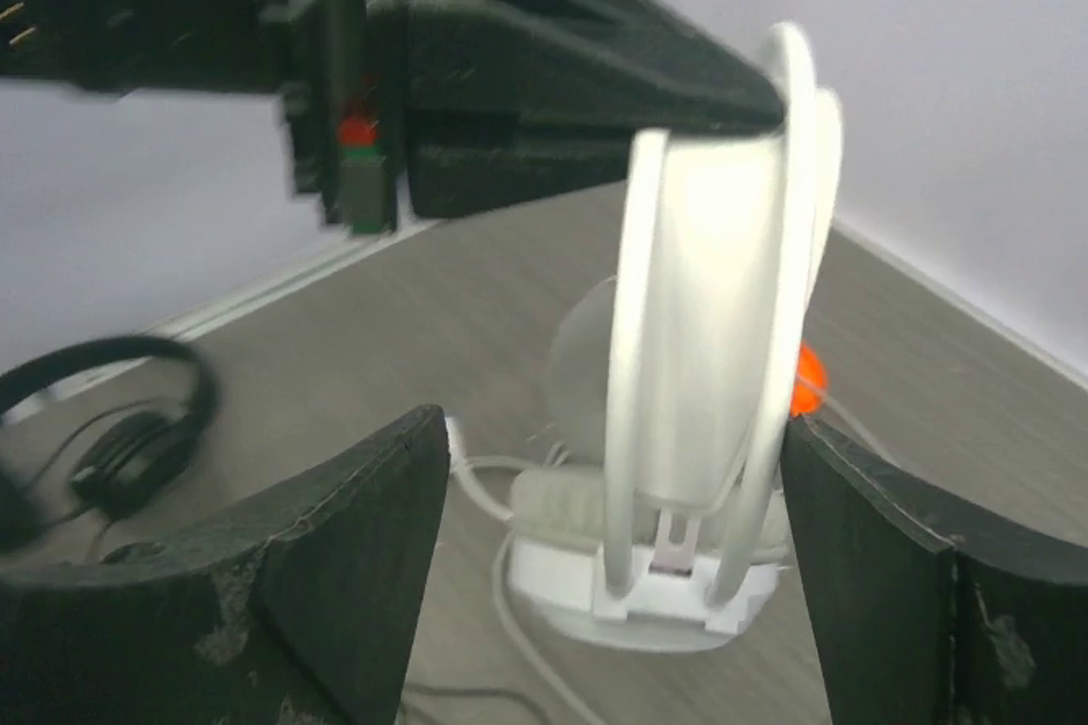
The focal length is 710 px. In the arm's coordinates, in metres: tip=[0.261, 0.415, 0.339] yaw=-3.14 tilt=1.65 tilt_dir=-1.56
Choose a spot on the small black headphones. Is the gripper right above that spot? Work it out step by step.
Small black headphones: pixel (142, 452)
Going straight down, the gripper lands at: (610, 427)
Offset right in the image ≈ -0.266 m
Offset up in the image ≈ 0.157 m (measured in the arm's xy plane; from this camera angle, the point appears below the landing spot)
Image right, in the arm's axes = (cos(yaw), sin(yaw)) = (cos(-3.14), sin(-3.14)) = (-1.000, -0.002)
Image up, in the arm's axes = (-sin(yaw), cos(yaw)) = (0.002, -1.000)
Move = offset right * image right + offset up * image up = -0.266 * (-1.000, -0.002) + 0.157 * (0.002, -1.000) = (0.266, -0.156) m
Goal = tip + move = (0.261, 0.415) + (0.266, -0.156) = (0.527, 0.259) m
Length of the move = sqrt(0.266^2 + (-0.156)^2) = 0.308 m
Lined up (within 0.02 m)? 0.308 >= 0.02, so no
